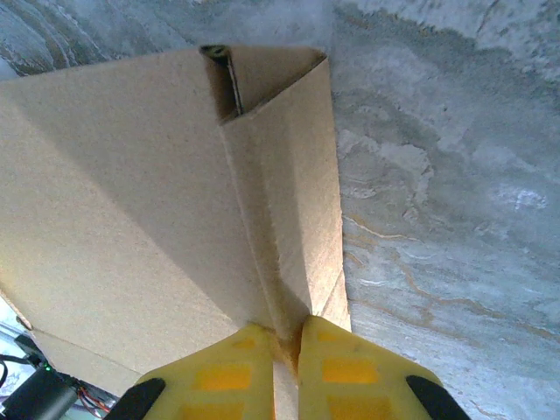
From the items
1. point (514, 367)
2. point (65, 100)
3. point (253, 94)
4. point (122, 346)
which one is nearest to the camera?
point (253, 94)

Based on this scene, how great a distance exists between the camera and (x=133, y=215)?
10.0cm

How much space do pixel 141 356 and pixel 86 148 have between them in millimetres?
121

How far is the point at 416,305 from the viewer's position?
11.4 centimetres

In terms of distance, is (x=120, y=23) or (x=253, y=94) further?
(x=120, y=23)

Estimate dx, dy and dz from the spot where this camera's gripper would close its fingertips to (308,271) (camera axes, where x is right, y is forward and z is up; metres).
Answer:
(0.006, 0.002, 0.018)

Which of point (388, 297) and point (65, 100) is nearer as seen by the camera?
point (65, 100)

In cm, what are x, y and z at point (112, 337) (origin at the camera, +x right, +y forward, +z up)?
(-8.7, 17.4, -6.5)

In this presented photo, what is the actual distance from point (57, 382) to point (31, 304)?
27.9 cm

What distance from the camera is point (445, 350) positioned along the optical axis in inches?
4.71

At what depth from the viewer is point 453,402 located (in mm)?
56

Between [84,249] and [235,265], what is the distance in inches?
3.03

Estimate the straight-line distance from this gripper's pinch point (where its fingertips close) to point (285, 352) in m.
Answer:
0.006

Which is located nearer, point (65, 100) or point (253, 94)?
point (253, 94)

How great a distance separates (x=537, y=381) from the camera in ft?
0.357

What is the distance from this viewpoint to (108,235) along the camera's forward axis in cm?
11.5

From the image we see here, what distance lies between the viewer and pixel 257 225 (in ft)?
0.253

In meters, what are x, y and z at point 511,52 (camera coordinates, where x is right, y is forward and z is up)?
(0.045, 0.066, 0.031)

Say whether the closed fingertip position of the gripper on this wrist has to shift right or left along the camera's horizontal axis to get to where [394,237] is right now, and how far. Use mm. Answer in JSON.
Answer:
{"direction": "right", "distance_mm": 33}

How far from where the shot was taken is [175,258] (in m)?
0.102

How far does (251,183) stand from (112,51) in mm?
78

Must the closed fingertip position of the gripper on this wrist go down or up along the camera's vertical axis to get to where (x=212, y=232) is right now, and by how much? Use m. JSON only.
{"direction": "up", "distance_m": 0.030}

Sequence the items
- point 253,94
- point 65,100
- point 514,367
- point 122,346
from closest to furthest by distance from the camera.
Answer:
point 253,94 → point 65,100 → point 514,367 → point 122,346

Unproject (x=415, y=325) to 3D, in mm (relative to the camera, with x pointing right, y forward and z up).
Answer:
(47, 120, -41)

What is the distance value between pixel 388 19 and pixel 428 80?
0.051 feet

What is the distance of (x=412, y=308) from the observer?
0.379ft

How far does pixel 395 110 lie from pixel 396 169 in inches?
0.62
